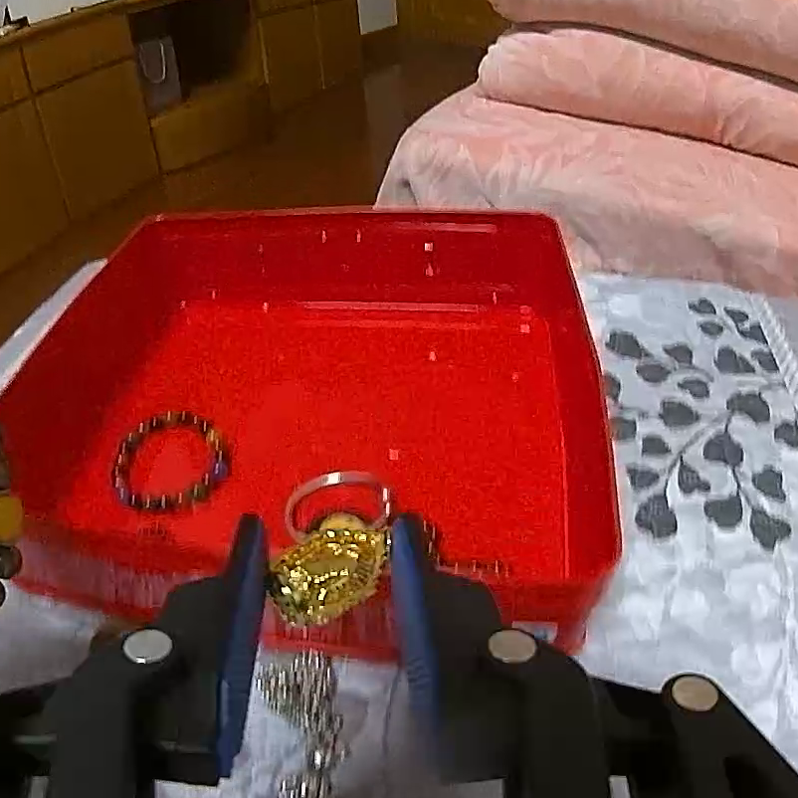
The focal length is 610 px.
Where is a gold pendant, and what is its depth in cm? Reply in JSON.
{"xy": [324, 574], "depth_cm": 11.7}
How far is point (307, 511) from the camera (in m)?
0.262
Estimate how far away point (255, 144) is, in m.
2.075
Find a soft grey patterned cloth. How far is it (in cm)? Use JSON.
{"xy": [772, 574], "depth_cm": 20.2}
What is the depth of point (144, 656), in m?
0.075
